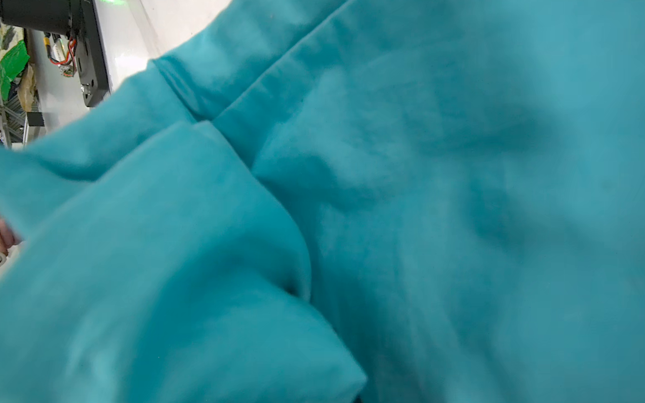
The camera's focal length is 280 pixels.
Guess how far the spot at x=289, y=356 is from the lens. around 8.1 centimeters
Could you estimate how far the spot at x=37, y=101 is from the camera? around 60.4 centimeters
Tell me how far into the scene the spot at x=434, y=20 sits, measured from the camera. around 6.3 centimeters
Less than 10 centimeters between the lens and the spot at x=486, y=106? yes
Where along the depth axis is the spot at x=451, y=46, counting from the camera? around 6.2 centimeters
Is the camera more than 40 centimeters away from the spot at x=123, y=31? no
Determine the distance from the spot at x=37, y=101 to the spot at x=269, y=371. around 85.7 centimeters
